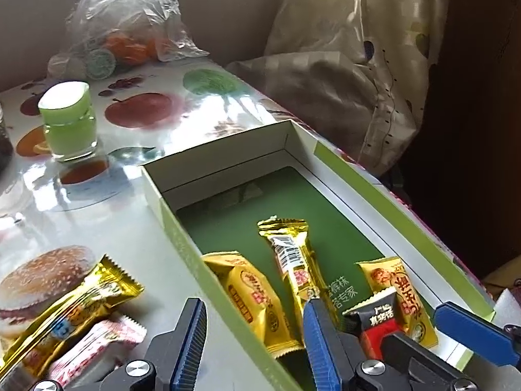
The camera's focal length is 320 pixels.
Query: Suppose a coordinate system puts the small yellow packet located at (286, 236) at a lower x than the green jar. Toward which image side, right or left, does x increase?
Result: Left.
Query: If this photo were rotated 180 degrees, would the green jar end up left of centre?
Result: No.
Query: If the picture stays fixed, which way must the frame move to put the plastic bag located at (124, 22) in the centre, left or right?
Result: Left.
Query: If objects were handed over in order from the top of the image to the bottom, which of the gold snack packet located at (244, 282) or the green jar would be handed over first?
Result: The green jar.
